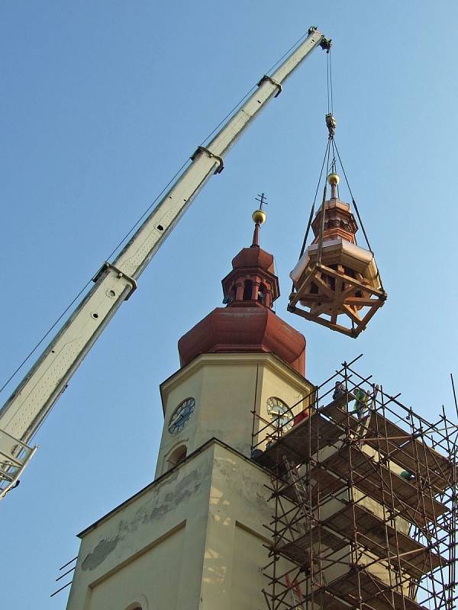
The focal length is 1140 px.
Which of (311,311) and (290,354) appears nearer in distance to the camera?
(311,311)

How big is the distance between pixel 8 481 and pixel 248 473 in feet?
29.4

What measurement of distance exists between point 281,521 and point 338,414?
246 cm

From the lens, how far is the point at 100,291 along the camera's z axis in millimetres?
17828

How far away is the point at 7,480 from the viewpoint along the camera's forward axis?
15031 mm

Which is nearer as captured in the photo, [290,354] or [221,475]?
[221,475]

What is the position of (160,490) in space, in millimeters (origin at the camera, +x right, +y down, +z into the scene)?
(-1432, 3897, 23812)

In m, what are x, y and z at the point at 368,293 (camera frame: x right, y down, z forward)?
(2.88, -0.24, 23.45)

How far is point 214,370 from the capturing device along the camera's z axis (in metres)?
27.2

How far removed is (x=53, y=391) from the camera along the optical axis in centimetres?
1606

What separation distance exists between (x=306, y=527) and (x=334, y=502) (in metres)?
2.27

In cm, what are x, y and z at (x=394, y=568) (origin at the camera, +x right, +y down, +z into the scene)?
(312, 499, 2147)

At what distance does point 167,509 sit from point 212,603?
314 cm

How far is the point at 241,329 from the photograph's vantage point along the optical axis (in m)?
28.4

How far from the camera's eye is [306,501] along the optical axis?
2244cm

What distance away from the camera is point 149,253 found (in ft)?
62.0

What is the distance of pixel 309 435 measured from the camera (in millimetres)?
22547

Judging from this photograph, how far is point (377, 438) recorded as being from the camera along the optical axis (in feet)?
74.8

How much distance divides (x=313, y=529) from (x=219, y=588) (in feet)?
6.82

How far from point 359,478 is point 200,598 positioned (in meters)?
4.44
